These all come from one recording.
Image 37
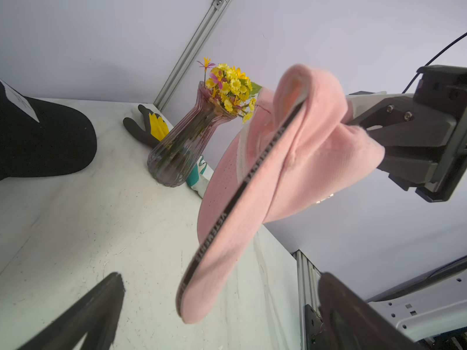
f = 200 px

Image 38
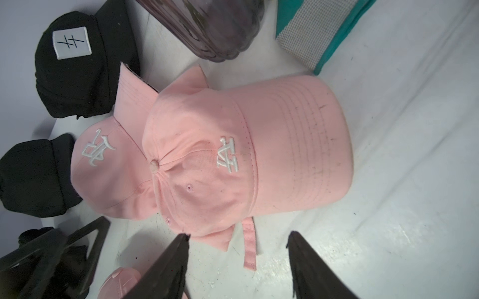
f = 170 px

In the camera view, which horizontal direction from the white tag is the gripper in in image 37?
right

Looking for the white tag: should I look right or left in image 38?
left

